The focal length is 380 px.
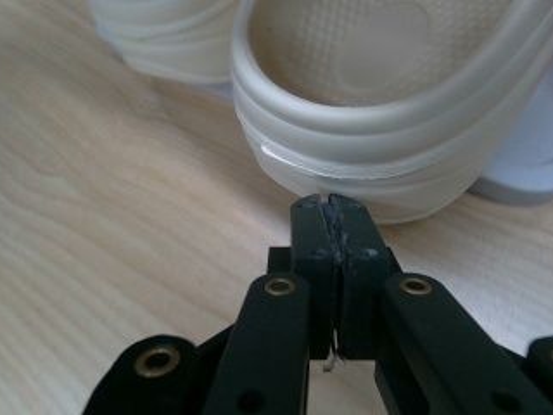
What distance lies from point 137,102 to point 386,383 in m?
0.18

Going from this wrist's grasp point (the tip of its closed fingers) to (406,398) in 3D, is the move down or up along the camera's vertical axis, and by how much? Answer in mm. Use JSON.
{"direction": "down", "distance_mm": 27}

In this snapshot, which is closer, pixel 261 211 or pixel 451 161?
pixel 451 161

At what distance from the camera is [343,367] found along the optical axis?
0.12 m

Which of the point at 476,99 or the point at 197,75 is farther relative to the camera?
the point at 197,75

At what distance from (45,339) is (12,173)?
3.60 inches

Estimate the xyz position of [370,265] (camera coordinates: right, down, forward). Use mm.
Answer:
(19, 12, 74)

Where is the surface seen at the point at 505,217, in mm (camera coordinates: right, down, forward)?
(81, 3, 129)

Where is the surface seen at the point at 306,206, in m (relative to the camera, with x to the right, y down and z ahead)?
(0.008, 0.000, 0.097)

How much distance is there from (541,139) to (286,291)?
11.3cm

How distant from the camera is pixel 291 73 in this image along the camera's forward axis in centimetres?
12.0

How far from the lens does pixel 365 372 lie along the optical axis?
0.12 m

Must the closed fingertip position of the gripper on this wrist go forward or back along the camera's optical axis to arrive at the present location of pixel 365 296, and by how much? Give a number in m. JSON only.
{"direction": "back", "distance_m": 0.036}

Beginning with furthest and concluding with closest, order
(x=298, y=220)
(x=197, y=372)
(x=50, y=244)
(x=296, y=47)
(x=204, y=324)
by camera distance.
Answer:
1. (x=50, y=244)
2. (x=204, y=324)
3. (x=296, y=47)
4. (x=298, y=220)
5. (x=197, y=372)

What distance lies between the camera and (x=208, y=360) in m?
0.06

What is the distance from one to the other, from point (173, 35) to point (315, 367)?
127mm

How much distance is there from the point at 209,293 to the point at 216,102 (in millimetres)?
90

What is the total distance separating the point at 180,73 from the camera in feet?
0.51

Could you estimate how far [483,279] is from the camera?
0.406 ft

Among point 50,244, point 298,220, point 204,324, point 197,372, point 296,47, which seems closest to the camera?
point 197,372

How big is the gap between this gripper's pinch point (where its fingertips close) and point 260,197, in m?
0.05

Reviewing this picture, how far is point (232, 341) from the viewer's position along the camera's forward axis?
0.190 feet

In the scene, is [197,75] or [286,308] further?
[197,75]

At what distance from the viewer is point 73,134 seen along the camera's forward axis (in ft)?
0.65

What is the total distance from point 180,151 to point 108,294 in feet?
0.23

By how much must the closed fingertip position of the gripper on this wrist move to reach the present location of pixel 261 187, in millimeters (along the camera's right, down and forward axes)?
(-20, -15, 46)

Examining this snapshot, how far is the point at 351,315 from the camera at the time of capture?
7.6 centimetres
